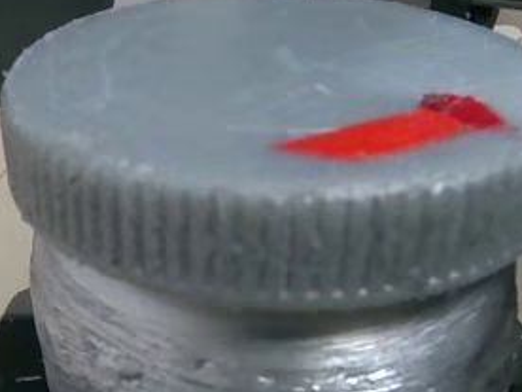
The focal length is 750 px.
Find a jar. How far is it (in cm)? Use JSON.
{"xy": [282, 322], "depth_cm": 5.3}
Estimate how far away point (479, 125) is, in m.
0.055
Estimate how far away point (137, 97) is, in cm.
5.8
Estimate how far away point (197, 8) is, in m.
0.071
